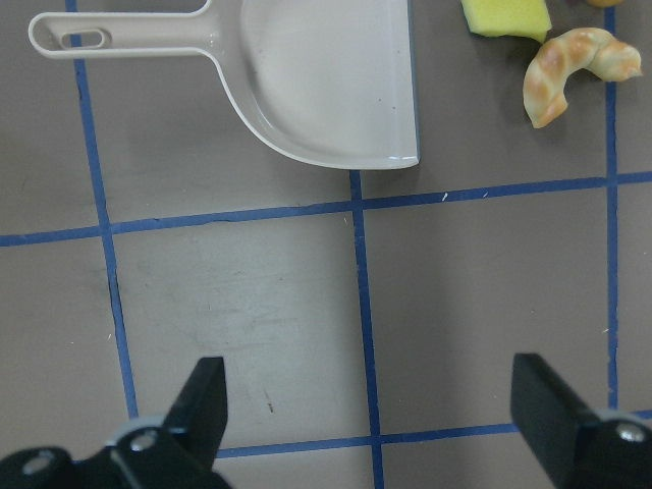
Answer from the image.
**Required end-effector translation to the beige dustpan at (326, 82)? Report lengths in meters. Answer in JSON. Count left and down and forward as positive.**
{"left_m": 0.025, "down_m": -0.125, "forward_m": 0.299}

